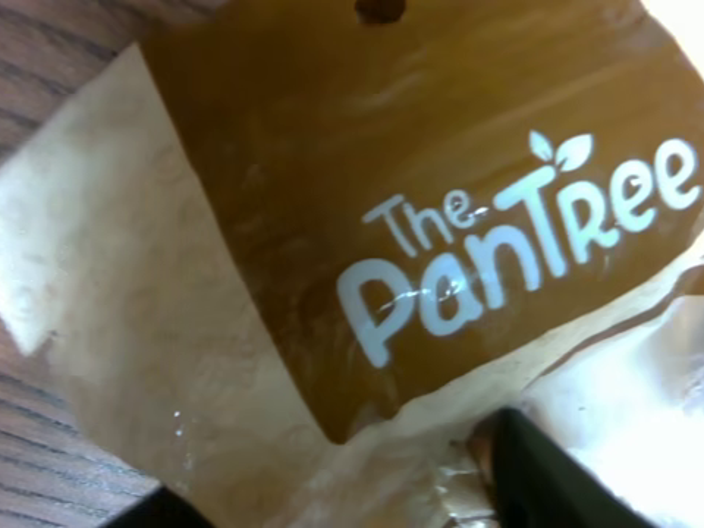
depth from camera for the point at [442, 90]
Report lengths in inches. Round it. Approximately 3 in.
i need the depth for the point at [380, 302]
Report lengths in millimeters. Approximately 88 mm.
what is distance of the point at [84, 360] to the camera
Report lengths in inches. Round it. Approximately 3 in.
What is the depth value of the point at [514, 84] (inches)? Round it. Approximately 3 in.
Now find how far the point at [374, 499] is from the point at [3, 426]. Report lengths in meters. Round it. Approximately 0.07 m.
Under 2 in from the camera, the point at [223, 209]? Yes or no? No.
